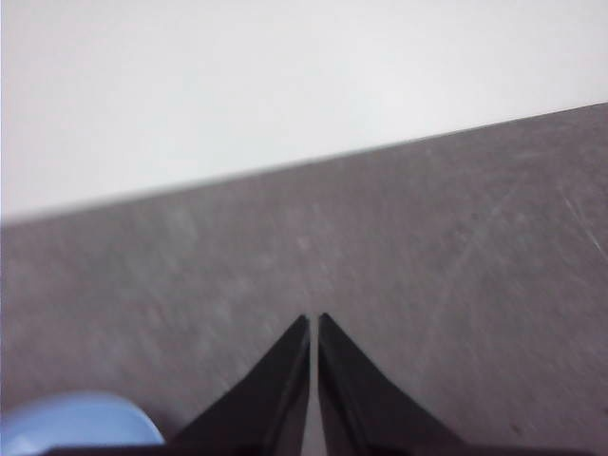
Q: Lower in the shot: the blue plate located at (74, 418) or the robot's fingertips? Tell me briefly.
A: The blue plate located at (74, 418) is lower in the shot.
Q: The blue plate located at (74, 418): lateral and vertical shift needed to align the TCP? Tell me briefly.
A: The move is 16.9 centimeters left and 16.6 centimeters down.
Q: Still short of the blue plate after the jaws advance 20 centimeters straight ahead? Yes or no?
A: no
